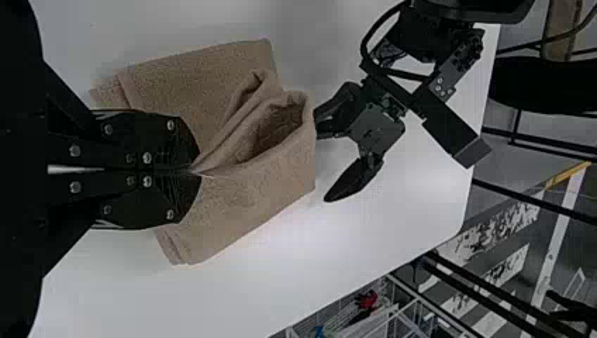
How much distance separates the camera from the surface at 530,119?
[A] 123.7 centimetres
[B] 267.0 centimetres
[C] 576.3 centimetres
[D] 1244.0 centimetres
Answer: B
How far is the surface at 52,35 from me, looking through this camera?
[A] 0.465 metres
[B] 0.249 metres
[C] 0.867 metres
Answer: B
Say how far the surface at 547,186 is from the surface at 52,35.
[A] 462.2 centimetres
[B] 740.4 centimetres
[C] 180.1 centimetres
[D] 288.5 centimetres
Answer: A
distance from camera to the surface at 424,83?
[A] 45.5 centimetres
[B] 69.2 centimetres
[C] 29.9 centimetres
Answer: C
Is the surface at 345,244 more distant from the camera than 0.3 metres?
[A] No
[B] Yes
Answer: B
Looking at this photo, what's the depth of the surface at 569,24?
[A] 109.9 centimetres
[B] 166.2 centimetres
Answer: B
